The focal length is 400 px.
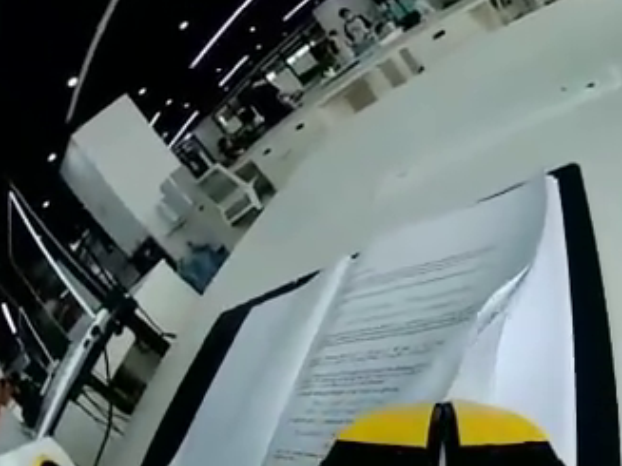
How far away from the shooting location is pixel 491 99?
1.448ft

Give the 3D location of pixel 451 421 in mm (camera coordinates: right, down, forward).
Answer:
(35, 51, 95)

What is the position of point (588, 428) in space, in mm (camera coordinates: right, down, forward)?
(95, 74, 107)

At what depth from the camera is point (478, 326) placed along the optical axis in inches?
7.22

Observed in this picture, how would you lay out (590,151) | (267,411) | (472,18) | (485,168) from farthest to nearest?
(472,18), (485,168), (267,411), (590,151)

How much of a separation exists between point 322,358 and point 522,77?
1.366ft

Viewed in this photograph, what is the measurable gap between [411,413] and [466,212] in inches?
8.02

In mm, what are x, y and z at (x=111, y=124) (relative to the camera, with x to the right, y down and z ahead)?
(-2520, -1244, 4356)

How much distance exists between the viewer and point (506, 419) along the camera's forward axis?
0.284 ft

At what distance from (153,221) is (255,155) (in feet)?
5.92

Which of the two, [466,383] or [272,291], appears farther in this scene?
[272,291]

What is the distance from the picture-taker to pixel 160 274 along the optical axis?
6.654ft

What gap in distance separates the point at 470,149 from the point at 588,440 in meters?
0.32

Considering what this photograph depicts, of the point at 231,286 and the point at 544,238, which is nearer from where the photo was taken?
the point at 544,238

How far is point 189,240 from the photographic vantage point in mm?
4204

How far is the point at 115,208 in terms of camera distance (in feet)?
13.85

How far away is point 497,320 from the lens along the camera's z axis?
6.96 inches

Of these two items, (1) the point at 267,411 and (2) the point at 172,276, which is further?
(2) the point at 172,276

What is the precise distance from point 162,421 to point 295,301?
0.840 ft

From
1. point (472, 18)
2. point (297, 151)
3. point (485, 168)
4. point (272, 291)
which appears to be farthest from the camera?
point (297, 151)

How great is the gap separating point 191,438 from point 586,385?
0.35 metres

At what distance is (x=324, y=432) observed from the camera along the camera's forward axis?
20.6 cm

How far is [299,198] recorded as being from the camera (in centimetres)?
74.4
